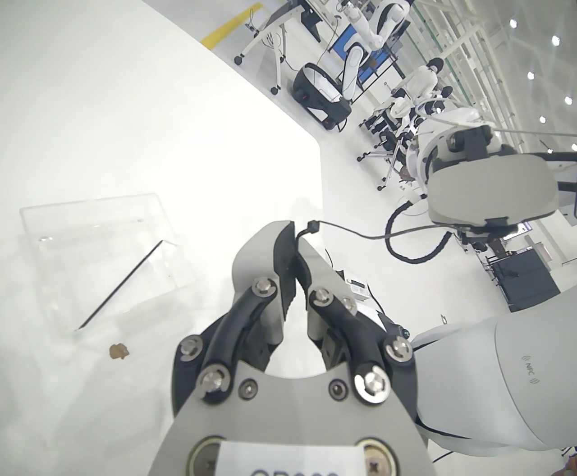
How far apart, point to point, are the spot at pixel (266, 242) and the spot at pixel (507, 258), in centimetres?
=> 580.3cm
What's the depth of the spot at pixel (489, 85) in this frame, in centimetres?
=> 412.7cm
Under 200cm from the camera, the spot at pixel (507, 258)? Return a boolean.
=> false
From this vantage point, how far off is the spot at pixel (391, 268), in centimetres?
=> 213.5cm
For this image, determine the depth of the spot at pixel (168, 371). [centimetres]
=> 17.8cm
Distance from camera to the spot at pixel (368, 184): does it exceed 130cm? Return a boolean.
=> true
